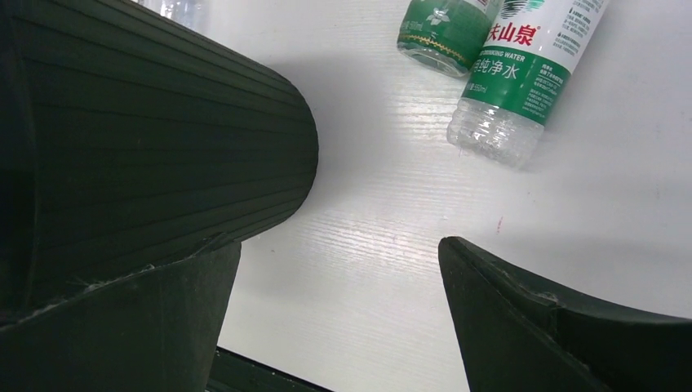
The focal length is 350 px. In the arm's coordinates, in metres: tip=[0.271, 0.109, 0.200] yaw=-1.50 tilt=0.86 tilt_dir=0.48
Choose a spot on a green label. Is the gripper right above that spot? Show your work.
Green label: pixel (517, 81)
Spot straight below the gripper: (427, 195)
Error right in the image ≈ 0.068 m
Error up in the image ≈ 0.084 m
Image right, in the arm's axes = (cos(yaw), sin(yaw)) = (cos(-1.50), sin(-1.50)) = (0.071, -0.997)
Image up, in the arm's axes = (-sin(yaw), cos(yaw)) = (0.997, 0.071)
Move = error right × image right + error up × image up = 0.068 × (0.071, -0.997) + 0.084 × (0.997, 0.071) = (0.089, -0.062) m
Target = tip + move = (0.271, 0.109) + (0.089, -0.062) = (0.360, 0.047) m
Distance to move = √(0.089² + (-0.062)²) = 0.108 m
Lined up (within 0.02 m)? 0.108 ≥ 0.02, so no
